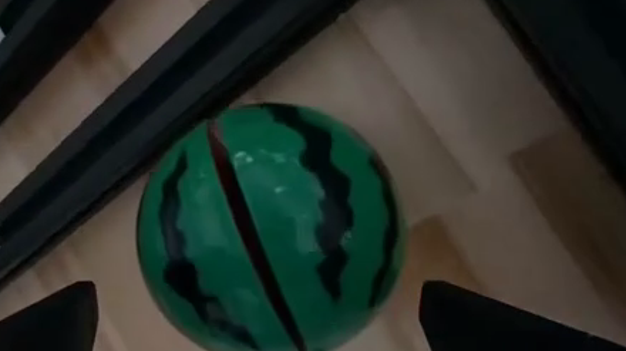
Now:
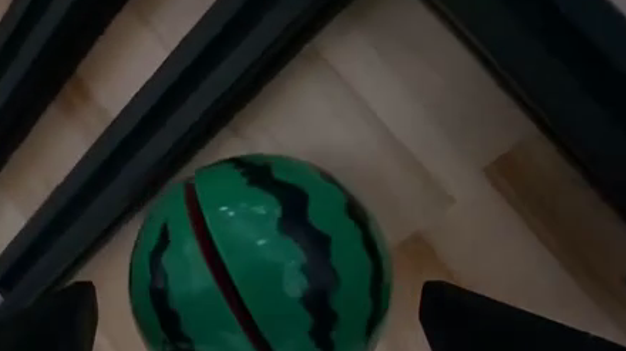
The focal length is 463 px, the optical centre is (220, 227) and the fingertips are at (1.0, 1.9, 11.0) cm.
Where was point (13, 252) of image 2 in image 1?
[14, 201]
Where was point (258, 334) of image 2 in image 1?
[269, 275]
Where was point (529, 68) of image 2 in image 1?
[572, 57]
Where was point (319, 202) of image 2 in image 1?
[342, 152]
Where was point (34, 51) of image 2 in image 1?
out of view
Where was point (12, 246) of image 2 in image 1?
[12, 196]
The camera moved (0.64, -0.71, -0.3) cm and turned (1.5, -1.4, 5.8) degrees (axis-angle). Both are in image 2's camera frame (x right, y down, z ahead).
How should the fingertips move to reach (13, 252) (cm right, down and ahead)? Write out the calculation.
In image 1: (14, 201)
Lens distortion: small
Without the rotation = (14, 201) rotated by (-1.5, 1.4, -5.8) degrees = (27, 233)
Shift in y = 233 - 252 = -19 px
Pixels from centre = 233 - 227 = 6 px
Depth = (focal length · move down - pixels from centre · move ahead) / shift = (463 · (-0.71) - 6 · (-0.3)) / (-19) = (-328.73 - (-1.8)) / (-19) = -326.93 / (-19) = 17.2 cm
Right of the camera = (x - centre x) · depth / focal length = (13 - 220) · 17.2 / 463 = -7.7 cm
Down from the camera = (y - centre y) · depth / focal length = (252 - 227) · 17.2 / 463 = 0.9 cm
Offset = (right, down, depth) - fingertips = (-7.7, 0.9, 17.2) - (1.0, 1.9, 11.0) = (-8.7, -1.0, 6.2) cm
Between the fingers? no
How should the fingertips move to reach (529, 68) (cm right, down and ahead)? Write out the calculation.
In image 1: (572, 57)
Lens distortion: small
Without the rotation = (572, 57) rotated by (-1.5, 1.4, -5.8) degrees = (568, 32)
Shift in x = 568 - 529 = 39 px
Pixels from centre = 568 - 220 = 348 px
Depth = (focal length · move right - pixels from centre · move ahead) / shift = (463 · 0.64 - 348 · (-0.3)) / 39 = (296.32 - (-104.4)) / 39 = 400.72 / 39 = 10.3 cm
Right of the camera = (x - centre x) · depth / focal length = (529 - 220) · 10.3 / 463 = 6.9 cm
Down from the camera = (y - centre y) · depth / focal length = (68 - 227) · 10.3 / 463 = -3.5 cm
Offset = (right, down, depth) - fingertips = (6.9, -3.5, 10.3) - (1.0, 1.9, 11.0) = (5.9, -5.4, -0.7) cm
Between the fingers? no
